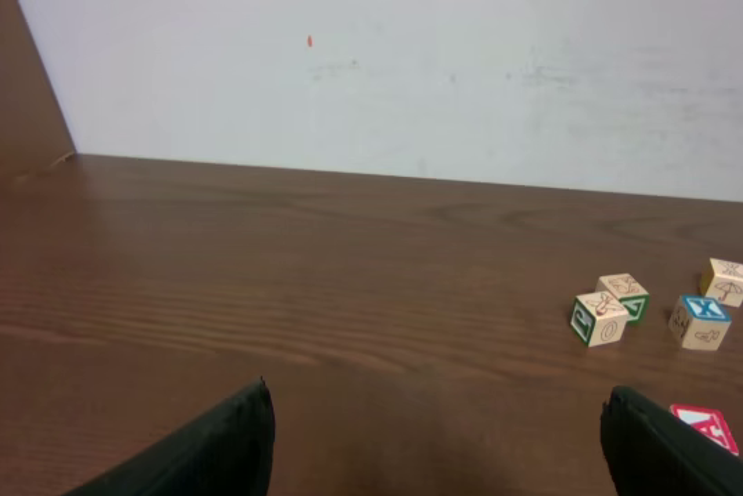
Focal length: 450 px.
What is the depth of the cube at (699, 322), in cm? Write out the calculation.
Physical size ≈ 4.0 cm
Edges: (697, 348), (702, 297)
Size in pixels = √((702 - 697)² + (348 - 297)²) = 51 px
Distance = focal length · physical size / size in pixels = 450 · 4.0 / 51 = 35.3 cm
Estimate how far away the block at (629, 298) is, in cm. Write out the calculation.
Physical size ≈ 4.2 cm
Edges: (608, 276), (644, 314)
Size in pixels = √((644 - 608)² + (314 - 276)²) = 52 px
Distance = focal length · physical size / size in pixels = 450 · 4.2 / 52 = 36.3 cm
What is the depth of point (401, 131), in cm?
58.6
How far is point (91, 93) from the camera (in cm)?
58.3
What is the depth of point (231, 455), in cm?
7.7
